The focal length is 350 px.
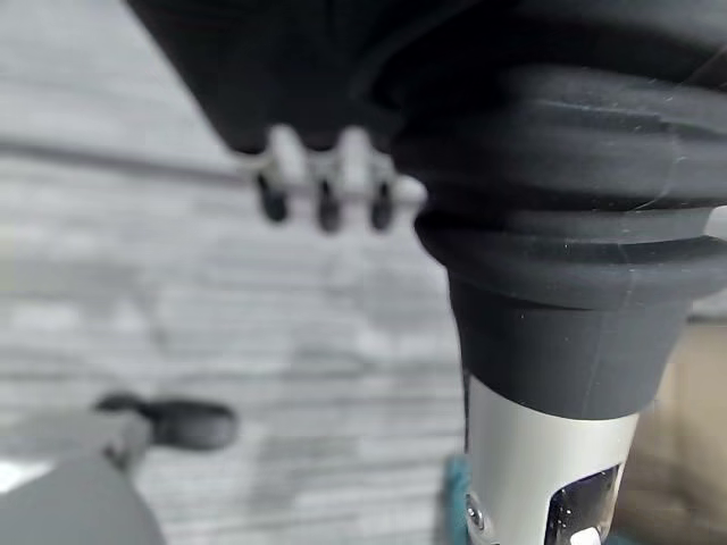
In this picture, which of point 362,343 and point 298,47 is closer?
point 298,47

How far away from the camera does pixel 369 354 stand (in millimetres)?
586

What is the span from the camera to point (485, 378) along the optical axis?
0.096 metres

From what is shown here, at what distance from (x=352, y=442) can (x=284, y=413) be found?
11.5 cm

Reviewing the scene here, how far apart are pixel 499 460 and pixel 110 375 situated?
0.578 metres

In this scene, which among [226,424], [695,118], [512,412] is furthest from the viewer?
[226,424]

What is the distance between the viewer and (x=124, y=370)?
1.675ft

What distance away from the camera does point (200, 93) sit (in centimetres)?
8.7

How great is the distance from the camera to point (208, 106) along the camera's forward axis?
0.301 ft

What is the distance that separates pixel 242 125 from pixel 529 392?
0.104 meters

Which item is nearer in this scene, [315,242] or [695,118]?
[695,118]

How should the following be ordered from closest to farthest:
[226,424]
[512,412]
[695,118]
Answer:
[695,118], [512,412], [226,424]

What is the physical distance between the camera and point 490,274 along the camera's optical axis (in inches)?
2.91

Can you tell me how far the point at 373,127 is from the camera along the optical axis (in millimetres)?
90

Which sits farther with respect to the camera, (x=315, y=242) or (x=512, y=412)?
(x=315, y=242)

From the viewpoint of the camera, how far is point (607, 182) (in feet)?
0.198

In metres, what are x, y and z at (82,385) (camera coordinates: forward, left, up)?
(0.496, 0.402, -0.129)

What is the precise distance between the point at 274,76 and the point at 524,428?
11.3 cm

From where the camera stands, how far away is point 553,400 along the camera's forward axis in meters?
0.086

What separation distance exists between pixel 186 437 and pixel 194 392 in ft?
0.205

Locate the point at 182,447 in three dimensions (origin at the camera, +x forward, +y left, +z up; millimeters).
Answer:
(504, 267, -219)

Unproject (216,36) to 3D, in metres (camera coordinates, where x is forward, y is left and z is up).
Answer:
(0.068, 0.030, 0.049)

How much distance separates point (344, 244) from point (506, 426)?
54.5cm
